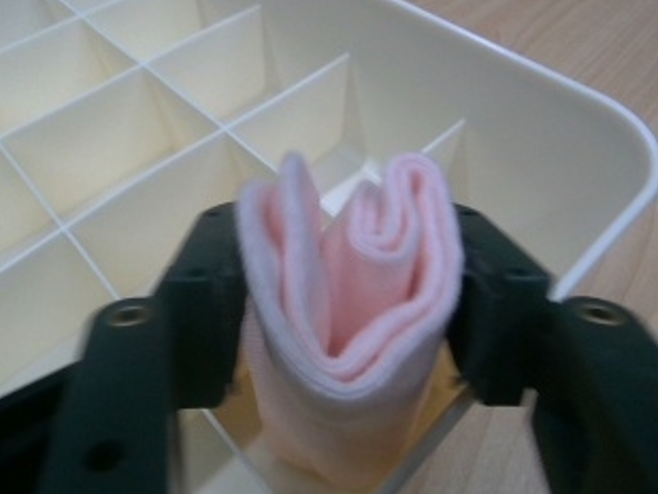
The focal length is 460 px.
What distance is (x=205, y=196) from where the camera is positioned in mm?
172

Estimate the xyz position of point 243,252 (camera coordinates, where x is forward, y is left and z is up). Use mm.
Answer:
(87, 16, -1)

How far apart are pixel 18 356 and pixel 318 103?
0.147 meters

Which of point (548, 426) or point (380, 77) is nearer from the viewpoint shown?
point (548, 426)

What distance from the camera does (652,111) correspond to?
24.6 centimetres

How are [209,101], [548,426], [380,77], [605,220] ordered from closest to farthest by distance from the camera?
[548,426] → [605,220] → [380,77] → [209,101]

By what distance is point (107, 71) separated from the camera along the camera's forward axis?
0.219m

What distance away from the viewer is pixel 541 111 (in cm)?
14.2

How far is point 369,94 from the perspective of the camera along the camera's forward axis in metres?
0.195

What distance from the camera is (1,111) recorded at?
20.3 cm

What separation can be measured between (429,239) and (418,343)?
0.020 metres

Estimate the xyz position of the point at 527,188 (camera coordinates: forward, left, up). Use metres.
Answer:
(0.160, -0.067, 0.020)

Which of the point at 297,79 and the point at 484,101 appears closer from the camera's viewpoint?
the point at 484,101

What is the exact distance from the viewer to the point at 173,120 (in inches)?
7.71

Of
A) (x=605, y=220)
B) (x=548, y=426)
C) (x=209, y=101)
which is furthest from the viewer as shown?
(x=209, y=101)

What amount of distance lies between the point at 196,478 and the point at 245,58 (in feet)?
0.606

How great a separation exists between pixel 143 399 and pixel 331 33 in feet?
0.573

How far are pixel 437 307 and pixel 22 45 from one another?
21.8 centimetres

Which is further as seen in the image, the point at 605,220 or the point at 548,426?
the point at 605,220

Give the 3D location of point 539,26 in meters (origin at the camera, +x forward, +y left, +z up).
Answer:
(0.294, -0.131, 0.138)

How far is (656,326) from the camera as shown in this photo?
0.176 metres

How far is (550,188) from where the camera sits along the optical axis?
0.499 feet

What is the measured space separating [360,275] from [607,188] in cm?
8.6
